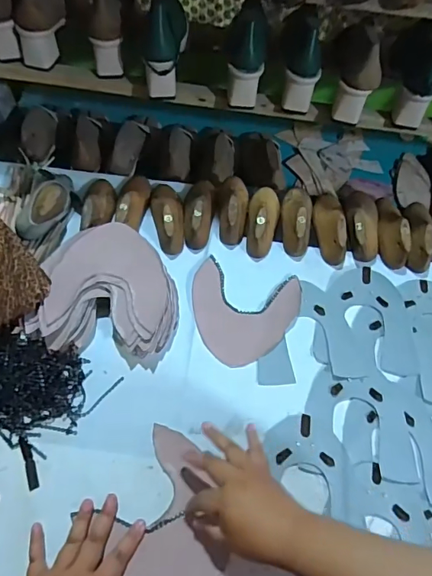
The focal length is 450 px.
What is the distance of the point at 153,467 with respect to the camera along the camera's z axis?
0.568m

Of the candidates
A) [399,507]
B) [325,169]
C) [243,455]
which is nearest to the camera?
[243,455]

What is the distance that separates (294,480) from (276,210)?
0.418 m

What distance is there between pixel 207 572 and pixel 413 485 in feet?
0.907

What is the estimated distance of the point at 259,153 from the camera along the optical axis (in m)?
0.911

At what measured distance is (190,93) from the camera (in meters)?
0.772

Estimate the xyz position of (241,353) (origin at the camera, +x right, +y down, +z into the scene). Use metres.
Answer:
(0.037, 0.095, 0.654)

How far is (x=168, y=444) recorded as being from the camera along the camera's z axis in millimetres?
581

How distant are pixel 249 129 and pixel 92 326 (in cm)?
66.2

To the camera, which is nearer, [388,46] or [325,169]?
[388,46]

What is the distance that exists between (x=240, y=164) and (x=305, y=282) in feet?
1.246

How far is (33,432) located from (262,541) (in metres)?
0.322

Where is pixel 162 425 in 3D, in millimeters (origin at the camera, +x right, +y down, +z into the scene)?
(-70, 180, 592)

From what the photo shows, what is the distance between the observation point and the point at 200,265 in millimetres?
724

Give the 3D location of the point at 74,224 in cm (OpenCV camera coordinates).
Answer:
(-23.7, -10.7, 75.4)

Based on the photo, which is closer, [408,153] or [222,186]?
[222,186]

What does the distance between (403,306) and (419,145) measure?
1.902 ft

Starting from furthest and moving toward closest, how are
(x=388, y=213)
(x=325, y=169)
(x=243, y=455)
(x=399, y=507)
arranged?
(x=325, y=169) → (x=388, y=213) → (x=399, y=507) → (x=243, y=455)

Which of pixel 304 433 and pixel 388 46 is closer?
pixel 304 433

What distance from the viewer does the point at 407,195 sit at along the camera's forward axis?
3.255ft

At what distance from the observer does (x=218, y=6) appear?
96.8cm

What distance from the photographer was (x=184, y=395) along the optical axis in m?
0.617

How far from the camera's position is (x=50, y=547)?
1.690 ft
